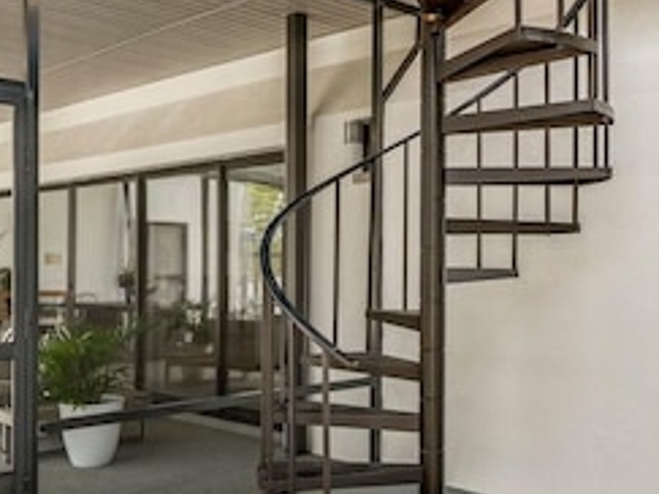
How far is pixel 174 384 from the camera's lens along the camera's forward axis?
687cm

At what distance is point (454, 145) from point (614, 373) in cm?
167

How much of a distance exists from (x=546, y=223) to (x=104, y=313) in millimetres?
4551

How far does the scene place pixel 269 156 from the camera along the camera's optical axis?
6217 millimetres

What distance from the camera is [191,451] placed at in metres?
5.88

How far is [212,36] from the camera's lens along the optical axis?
20.0 ft

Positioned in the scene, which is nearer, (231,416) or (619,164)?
(619,164)

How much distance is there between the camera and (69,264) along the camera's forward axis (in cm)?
772

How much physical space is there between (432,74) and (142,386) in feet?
13.5

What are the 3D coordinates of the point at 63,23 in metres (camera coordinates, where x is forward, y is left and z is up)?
(5.89, 1.80, 1.52)

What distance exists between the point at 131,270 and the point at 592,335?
168 inches

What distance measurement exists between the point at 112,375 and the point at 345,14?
2.87 m

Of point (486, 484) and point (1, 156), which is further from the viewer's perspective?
point (1, 156)

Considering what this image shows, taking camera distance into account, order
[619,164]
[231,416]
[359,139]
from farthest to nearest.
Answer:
1. [231,416]
2. [359,139]
3. [619,164]

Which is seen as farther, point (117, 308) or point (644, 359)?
point (117, 308)

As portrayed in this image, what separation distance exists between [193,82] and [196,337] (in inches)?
82.9

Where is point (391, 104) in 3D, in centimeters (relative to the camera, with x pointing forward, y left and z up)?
(529, -40, 89)

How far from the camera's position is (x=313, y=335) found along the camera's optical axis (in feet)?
10.5

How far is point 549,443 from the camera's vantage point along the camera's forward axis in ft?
14.8

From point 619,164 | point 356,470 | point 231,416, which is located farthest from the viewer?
point 231,416

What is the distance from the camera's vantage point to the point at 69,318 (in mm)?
7139

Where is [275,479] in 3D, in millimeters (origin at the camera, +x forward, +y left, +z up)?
(3660, 231, -1016)

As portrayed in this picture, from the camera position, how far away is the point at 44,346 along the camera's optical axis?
5505 millimetres
